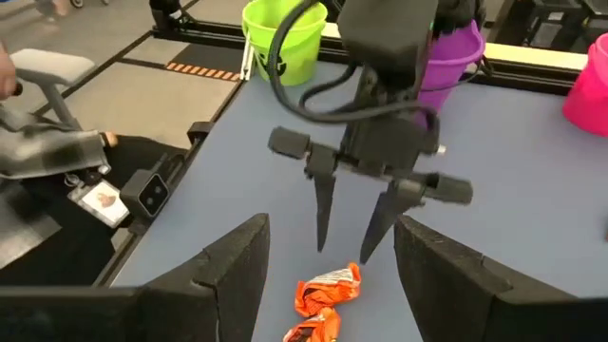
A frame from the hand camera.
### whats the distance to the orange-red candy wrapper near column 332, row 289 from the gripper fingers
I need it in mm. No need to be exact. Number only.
226

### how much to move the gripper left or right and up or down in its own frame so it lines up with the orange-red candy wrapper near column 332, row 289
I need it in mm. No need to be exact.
17 right, then 164 down

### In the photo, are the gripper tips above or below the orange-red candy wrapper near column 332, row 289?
above

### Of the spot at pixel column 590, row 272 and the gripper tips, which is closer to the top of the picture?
the gripper tips

